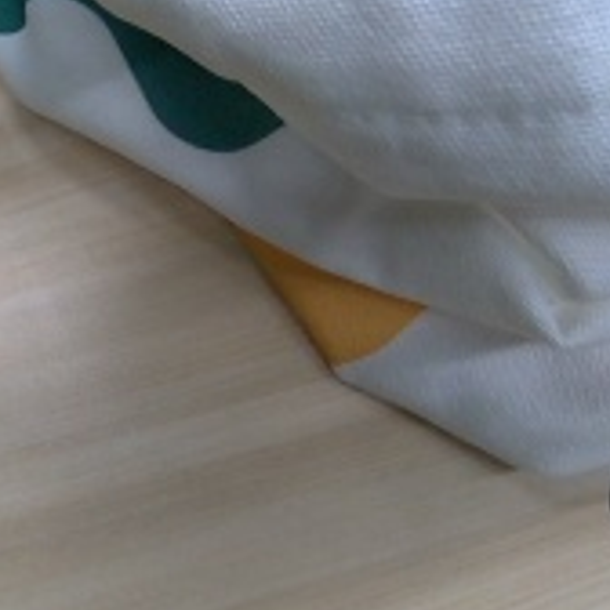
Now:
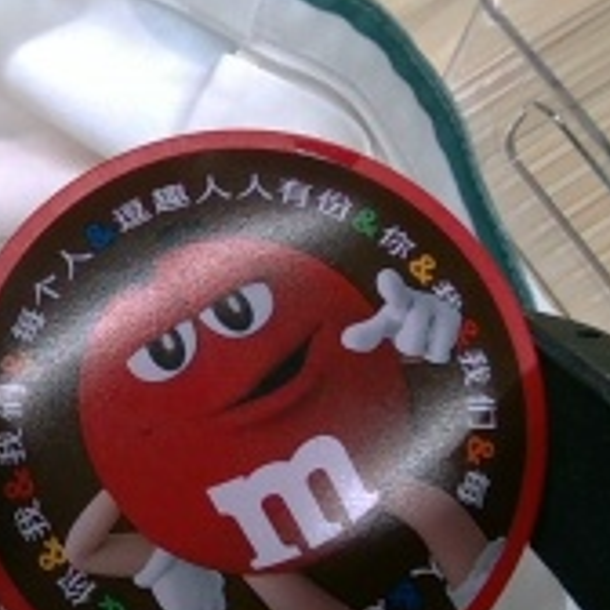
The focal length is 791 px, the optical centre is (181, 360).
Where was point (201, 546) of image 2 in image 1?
out of view
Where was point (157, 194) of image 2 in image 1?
out of view
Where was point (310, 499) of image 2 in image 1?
out of view
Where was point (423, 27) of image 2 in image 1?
out of view
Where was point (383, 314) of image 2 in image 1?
out of view
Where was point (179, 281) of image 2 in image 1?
out of view
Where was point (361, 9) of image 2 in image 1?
out of view
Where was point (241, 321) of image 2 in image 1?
out of view
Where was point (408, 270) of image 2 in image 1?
out of view
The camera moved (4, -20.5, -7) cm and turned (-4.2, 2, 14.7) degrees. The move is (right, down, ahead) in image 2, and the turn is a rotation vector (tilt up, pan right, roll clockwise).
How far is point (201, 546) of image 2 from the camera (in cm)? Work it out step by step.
Same point in image 1: out of view, so can't triangulate
Depth by eye ≈ 8.0 cm
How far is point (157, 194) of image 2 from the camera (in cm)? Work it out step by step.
Same point in image 1: out of view, so can't triangulate
Depth by eye ≈ 8.4 cm
